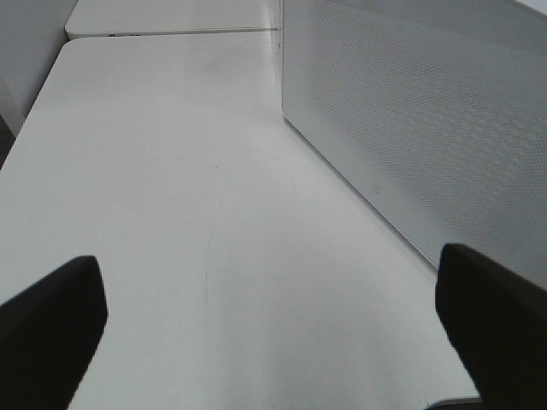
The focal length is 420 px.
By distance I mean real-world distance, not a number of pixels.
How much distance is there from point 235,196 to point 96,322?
358 mm

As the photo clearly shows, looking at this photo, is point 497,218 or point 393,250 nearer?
point 497,218

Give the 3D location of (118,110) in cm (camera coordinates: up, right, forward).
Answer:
(10.4, -21.1, 58.3)

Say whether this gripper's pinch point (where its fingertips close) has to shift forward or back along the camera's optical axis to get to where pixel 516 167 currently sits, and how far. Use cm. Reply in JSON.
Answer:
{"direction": "forward", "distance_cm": 16.0}

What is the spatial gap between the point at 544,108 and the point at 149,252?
35.1 cm

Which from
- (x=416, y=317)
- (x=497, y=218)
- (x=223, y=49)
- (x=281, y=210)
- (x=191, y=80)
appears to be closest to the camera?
(x=497, y=218)

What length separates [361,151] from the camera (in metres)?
0.433

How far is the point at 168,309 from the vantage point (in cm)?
38.3

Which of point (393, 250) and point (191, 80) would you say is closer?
point (393, 250)

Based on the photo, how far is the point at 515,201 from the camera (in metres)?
0.291

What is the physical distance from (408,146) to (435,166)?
0.030 m

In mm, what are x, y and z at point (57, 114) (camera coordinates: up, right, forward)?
(99, -292, 581)

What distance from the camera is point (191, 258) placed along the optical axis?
41.8cm

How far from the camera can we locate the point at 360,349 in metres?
0.355

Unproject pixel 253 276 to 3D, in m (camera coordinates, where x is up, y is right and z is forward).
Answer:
(-0.086, -0.018, 0.404)

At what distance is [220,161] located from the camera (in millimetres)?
511

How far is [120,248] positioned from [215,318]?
0.129m

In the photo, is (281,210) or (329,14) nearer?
(329,14)

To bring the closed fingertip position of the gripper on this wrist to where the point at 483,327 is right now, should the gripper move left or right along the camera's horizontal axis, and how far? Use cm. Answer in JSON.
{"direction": "right", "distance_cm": 5.0}

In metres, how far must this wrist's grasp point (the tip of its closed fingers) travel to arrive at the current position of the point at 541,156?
0.224

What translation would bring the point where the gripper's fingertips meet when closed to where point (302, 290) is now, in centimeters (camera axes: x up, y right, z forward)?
(-6.5, 2.9, 27.1)

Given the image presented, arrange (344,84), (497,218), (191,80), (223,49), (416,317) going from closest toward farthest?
(497,218), (416,317), (344,84), (191,80), (223,49)

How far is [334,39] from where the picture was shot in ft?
1.307

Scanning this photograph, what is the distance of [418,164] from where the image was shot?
0.363m

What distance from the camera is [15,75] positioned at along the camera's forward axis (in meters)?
0.587

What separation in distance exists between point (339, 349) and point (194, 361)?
0.121m

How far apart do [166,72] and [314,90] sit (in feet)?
0.931
